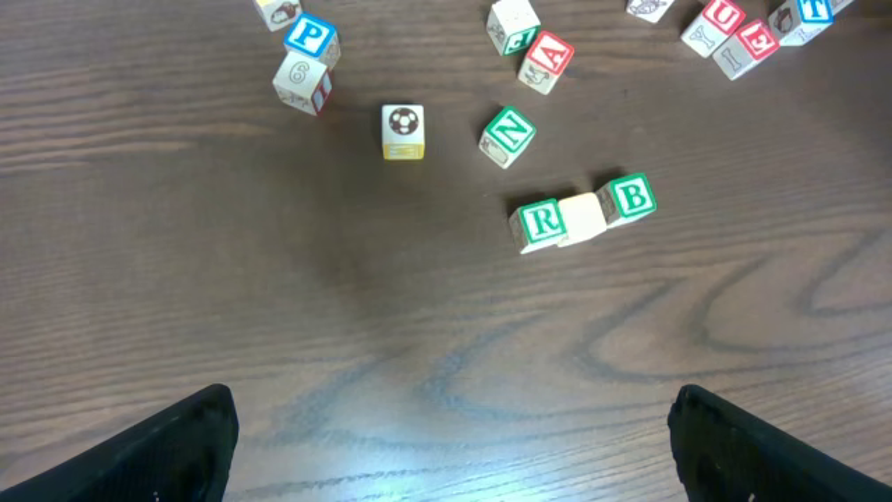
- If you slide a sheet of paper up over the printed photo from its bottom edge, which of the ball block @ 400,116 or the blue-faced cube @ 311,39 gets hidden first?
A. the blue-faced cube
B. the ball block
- B
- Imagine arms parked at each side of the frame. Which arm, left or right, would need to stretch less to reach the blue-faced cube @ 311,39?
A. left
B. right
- A
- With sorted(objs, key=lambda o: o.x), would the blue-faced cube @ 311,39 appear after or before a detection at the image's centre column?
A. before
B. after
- A
